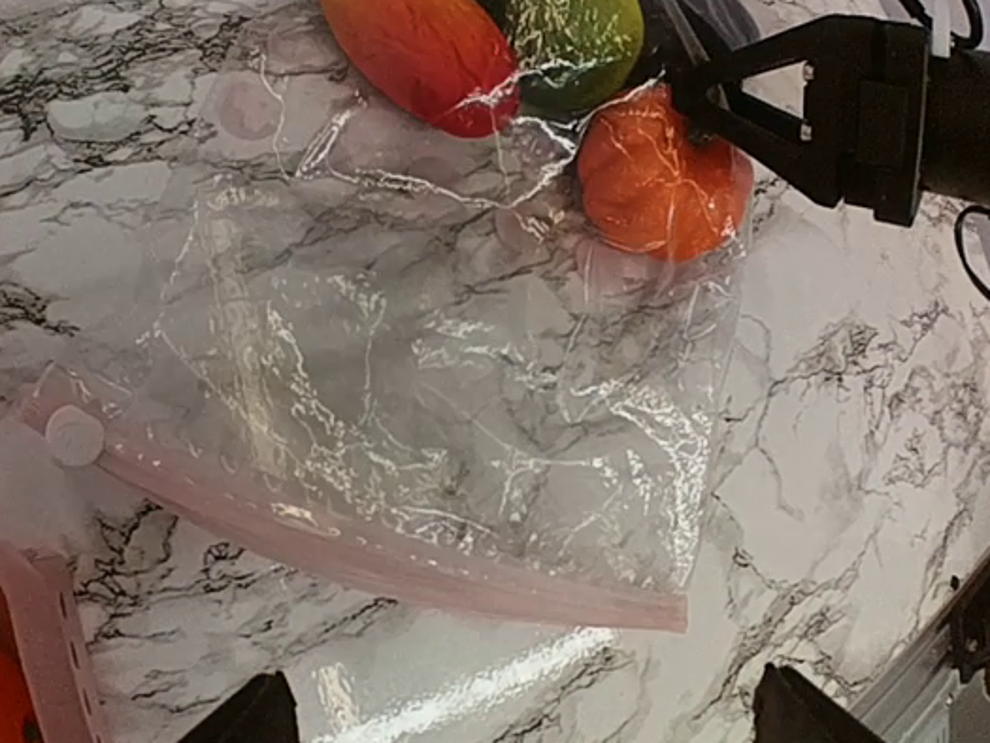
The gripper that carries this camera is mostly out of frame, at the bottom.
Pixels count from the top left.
L/R of the large green-to-orange mango-shaped fruit at x=429, y=48 w.r.t. gripper: Left.
required lateral move for the green-and-yellow fruit at x=564, y=4: Right.
sideways alignment to the orange pumpkin at x=664, y=197: Right by 5.8 centimeters.
